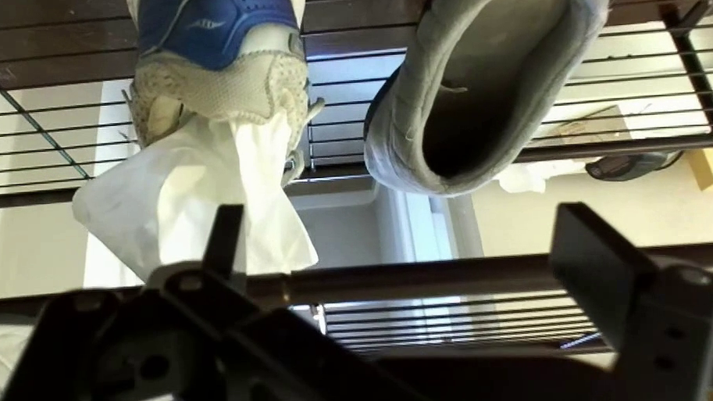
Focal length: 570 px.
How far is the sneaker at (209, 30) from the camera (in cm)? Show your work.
Actual size ≈ 6.6 cm
Endpoints: (138, 35), (299, 24)
Apparent size = √((299 - 138)² + (35 - 24)²) = 161 px
Distance = focal length × actual size / apparent size = 570 × 6.6 / 161 = 23.4 cm
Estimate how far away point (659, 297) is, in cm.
10.5
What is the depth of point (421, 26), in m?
0.303
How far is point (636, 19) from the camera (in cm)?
59.0
